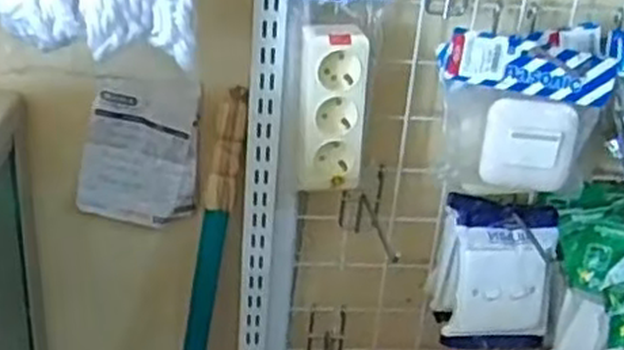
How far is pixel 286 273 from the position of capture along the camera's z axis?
0.871m

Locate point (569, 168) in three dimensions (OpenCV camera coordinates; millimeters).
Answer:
(229, -6, 719)

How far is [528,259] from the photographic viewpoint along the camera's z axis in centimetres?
79.6

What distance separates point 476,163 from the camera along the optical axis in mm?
739

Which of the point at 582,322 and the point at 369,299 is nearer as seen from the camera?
the point at 582,322

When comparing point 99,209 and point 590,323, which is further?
point 99,209

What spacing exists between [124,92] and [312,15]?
22.2cm

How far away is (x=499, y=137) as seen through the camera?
713mm

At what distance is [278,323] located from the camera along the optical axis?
89.7 centimetres

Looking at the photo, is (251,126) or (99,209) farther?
(99,209)

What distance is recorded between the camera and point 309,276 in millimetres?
916

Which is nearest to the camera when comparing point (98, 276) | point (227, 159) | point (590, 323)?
point (590, 323)

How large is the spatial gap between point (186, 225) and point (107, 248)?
0.092 meters

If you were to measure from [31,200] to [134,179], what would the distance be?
0.119 m

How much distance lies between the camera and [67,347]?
0.954 meters

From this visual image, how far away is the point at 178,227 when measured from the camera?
0.883 m

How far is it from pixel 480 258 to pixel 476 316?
59mm

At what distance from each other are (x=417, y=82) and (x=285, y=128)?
0.146 m

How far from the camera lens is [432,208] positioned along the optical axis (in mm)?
874

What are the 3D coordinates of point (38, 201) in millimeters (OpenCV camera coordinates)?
(-297, 29, 874)

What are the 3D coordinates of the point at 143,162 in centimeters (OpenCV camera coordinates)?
(-17.9, -1.4, 85.2)

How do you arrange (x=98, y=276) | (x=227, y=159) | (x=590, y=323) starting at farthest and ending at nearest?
(x=98, y=276)
(x=227, y=159)
(x=590, y=323)

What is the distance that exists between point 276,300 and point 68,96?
0.307m
